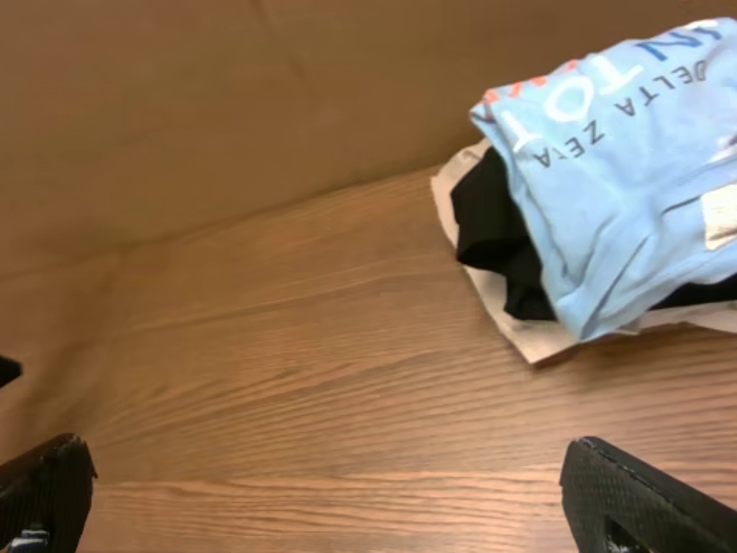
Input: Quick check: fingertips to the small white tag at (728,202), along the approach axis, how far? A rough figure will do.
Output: Roughly 24 cm ahead of the tips.
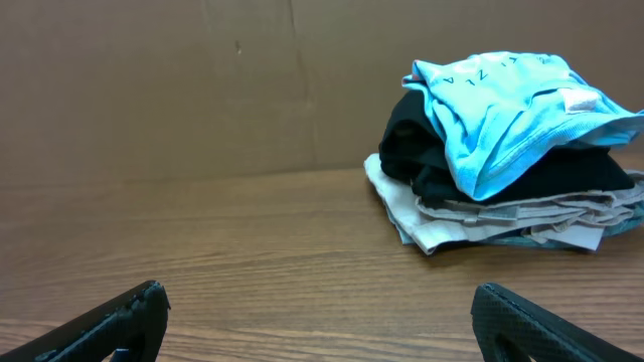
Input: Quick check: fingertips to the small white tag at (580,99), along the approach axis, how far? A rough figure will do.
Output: Roughly 22 cm ahead of the tips.
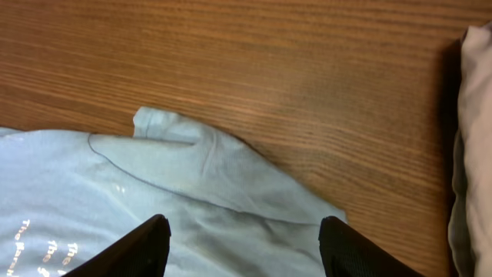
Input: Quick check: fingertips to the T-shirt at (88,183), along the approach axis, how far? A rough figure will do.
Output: Roughly 12 cm ahead of the tips.
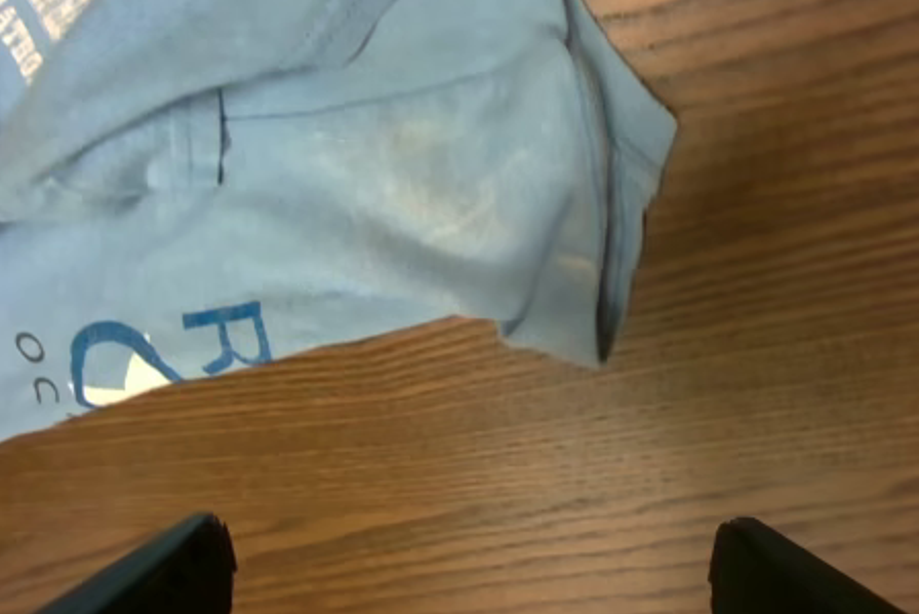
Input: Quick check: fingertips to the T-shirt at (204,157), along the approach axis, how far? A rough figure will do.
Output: Roughly 16 cm ahead of the tips.
